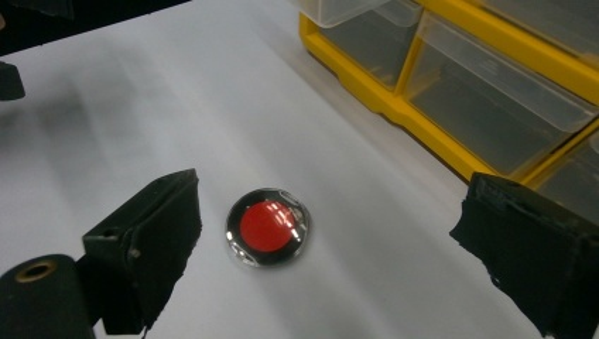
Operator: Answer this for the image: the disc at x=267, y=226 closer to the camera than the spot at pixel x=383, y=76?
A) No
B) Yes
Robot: B)
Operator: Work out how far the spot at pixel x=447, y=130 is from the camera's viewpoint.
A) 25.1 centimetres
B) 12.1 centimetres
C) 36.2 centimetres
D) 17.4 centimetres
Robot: A)
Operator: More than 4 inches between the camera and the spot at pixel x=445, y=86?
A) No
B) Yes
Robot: B)
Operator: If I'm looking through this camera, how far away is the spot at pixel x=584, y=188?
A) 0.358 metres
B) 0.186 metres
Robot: B)
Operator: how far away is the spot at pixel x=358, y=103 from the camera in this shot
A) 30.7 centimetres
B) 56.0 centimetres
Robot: A)
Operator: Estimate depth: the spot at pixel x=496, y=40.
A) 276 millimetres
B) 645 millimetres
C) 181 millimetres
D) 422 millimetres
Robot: C)
